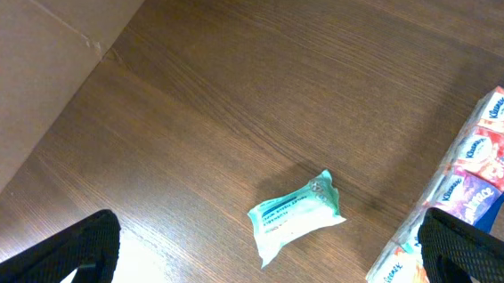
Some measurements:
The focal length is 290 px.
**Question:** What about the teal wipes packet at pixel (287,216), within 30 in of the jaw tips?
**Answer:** Yes.

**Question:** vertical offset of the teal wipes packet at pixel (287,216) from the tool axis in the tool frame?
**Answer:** 7.0 in down.

